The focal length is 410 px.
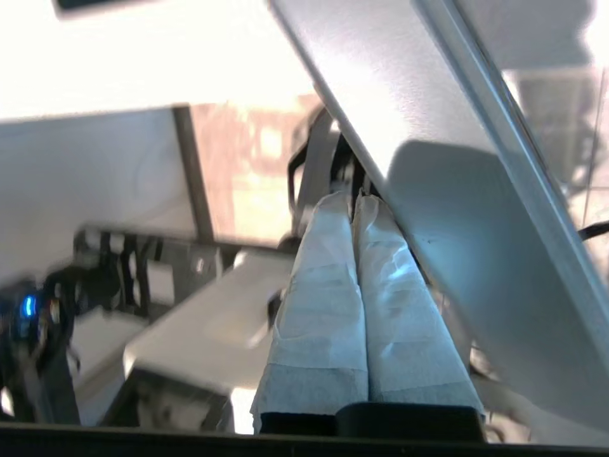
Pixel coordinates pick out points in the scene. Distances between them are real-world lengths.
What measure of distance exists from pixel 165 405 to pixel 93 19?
14.82 inches

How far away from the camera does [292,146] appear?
1.270 m

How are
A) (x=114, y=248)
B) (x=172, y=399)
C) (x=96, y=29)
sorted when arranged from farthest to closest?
(x=114, y=248), (x=96, y=29), (x=172, y=399)

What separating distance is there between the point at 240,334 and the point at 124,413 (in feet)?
0.363

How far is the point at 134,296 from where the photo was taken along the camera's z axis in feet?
2.111

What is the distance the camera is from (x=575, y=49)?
292 mm

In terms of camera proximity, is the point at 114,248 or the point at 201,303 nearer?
the point at 201,303

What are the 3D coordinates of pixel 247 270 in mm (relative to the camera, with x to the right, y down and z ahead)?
(-70, 51, 501)

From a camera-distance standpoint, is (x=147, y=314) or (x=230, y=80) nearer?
(x=230, y=80)

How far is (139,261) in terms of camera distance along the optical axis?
2.044 ft

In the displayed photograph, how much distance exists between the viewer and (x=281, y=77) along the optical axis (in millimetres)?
359

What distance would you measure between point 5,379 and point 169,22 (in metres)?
0.436

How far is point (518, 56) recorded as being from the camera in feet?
0.998

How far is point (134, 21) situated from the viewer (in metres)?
0.398

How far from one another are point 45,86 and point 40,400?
37.8 cm

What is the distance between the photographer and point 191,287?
601 millimetres

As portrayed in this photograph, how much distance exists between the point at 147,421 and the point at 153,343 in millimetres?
64

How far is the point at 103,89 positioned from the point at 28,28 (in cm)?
11.5

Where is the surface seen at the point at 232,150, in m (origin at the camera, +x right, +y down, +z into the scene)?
(-0.238, -0.256, 1.348)

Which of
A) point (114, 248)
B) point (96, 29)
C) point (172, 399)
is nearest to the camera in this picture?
point (172, 399)

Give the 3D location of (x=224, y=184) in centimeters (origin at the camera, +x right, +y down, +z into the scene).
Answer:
(-27.7, -15.2, 141.1)

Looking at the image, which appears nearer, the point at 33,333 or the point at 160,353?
the point at 160,353

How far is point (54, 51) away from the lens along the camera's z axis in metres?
0.442
